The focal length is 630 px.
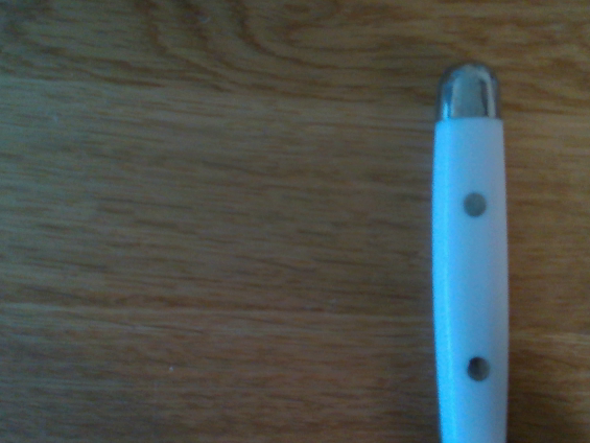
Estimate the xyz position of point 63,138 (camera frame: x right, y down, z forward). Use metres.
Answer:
(-0.057, -0.021, 0.158)

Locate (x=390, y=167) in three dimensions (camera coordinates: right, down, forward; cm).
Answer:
(2.3, -1.3, 15.5)

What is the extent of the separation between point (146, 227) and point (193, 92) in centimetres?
3.5

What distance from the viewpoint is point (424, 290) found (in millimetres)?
153

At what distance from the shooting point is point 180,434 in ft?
0.502

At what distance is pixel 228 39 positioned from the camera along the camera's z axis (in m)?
0.158

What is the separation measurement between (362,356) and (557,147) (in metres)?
0.069

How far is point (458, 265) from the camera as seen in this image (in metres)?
0.141

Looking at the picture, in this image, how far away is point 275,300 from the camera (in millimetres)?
154

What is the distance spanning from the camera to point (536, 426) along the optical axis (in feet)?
0.493

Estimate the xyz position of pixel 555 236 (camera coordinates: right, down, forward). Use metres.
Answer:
(0.062, 0.004, 0.153)

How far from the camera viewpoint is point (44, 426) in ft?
0.505

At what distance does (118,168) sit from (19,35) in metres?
0.042

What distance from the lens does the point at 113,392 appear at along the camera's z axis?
15.4 cm

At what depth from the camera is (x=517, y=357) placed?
0.151 m

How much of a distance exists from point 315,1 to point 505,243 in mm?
75

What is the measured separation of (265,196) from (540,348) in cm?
7.5

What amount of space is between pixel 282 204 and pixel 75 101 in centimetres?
5.7
